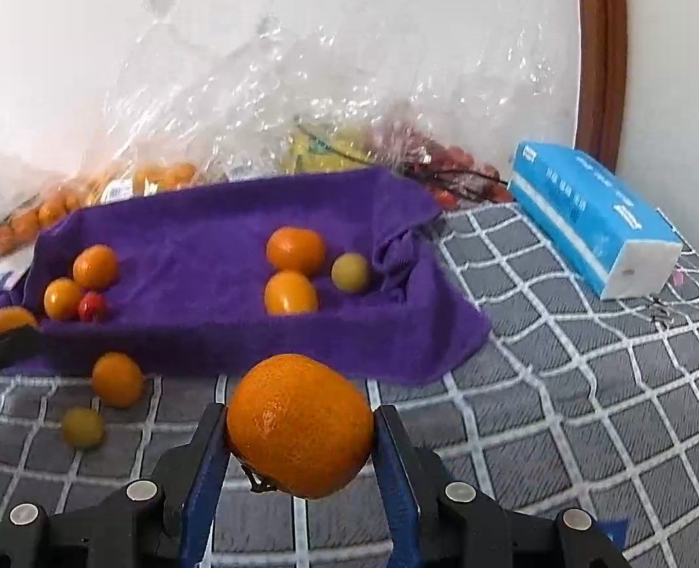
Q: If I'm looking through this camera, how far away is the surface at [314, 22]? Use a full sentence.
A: The surface at [314, 22] appears at a camera distance of 42.5 cm.
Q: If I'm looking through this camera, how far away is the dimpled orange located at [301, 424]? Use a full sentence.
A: The dimpled orange located at [301, 424] appears at a camera distance of 9.4 cm.
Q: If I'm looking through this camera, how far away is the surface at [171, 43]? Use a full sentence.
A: The surface at [171, 43] appears at a camera distance of 34.3 cm.
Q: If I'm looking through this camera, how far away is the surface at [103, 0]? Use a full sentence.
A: The surface at [103, 0] appears at a camera distance of 35.4 cm.
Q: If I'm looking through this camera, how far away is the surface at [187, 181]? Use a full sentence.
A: The surface at [187, 181] appears at a camera distance of 42.1 cm.
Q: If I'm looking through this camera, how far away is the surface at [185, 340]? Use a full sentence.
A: The surface at [185, 340] appears at a camera distance of 21.3 cm.
